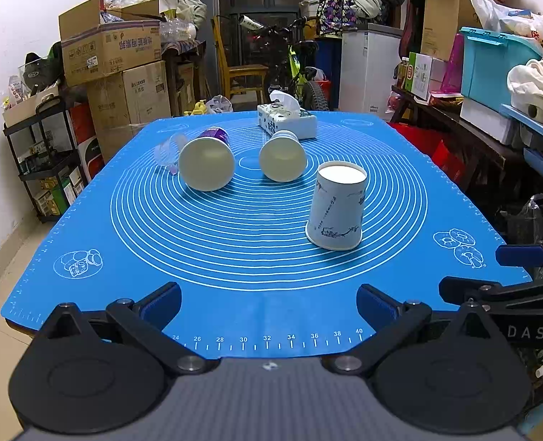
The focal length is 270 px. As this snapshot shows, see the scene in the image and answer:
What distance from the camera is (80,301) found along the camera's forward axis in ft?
0.711

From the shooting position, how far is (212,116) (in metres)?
0.691

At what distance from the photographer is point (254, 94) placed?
2654 mm

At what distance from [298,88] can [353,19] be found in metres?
1.188

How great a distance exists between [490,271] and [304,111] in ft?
1.479

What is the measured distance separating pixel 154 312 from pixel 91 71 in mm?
1126

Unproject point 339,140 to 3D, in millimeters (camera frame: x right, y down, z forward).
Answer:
(142, -167, 532)

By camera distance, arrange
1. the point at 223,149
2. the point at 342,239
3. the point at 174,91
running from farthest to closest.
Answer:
the point at 174,91, the point at 223,149, the point at 342,239

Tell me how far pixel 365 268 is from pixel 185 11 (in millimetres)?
2091

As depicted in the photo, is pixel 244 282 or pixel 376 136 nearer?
pixel 244 282

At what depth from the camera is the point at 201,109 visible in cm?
175.1

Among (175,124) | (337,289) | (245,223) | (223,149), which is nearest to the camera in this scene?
(337,289)

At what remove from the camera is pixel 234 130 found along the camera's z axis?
0.580 meters

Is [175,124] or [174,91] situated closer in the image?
[175,124]

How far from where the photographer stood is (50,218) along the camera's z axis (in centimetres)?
100.4

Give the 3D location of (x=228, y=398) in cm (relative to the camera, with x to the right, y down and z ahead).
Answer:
(-0.9, 3.7, 4.7)

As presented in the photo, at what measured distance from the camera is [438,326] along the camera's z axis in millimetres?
79

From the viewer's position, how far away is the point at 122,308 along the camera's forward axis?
8.3cm

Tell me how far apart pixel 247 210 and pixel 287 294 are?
13.7cm

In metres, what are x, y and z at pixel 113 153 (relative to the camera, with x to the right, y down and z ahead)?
(-0.751, -0.318, 1.086)

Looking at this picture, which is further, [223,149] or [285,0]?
[285,0]

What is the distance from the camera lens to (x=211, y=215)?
332 mm

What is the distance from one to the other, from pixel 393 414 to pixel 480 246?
0.342 m
